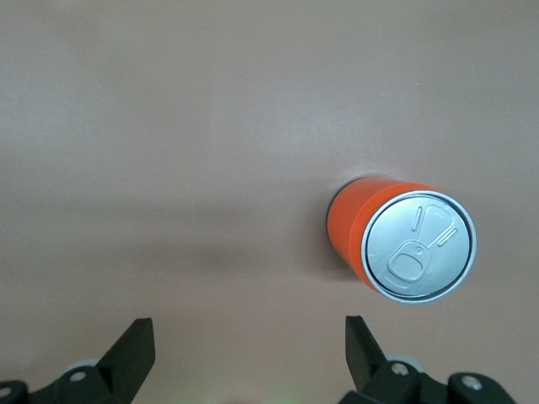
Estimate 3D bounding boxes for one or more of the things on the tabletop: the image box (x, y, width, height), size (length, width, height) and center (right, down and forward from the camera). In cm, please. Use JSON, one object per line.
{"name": "orange soda can", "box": [327, 177, 150, 127], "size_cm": [17.7, 16.1, 20.4], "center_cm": [20.1, 4.7, 55.0]}

